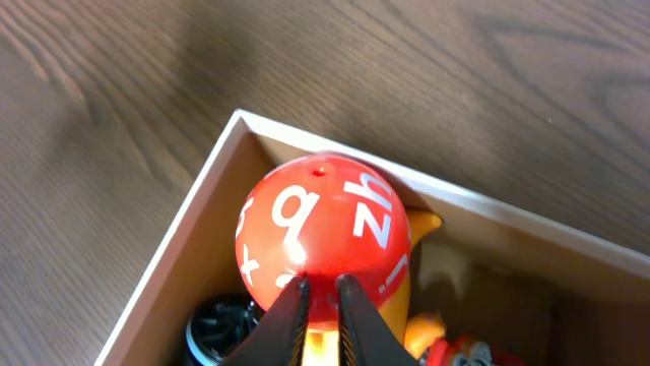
In tool coordinates, the vertical delta from the gripper's pointing axis to the red ball is 2 cm up.
The horizontal offset in the image from the tool tip to the box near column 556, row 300 is 14 cm right.
In camera coordinates, the red ball has a depth of 9 cm.
The remaining forward travel before the fingers are even with the box is 8 cm.
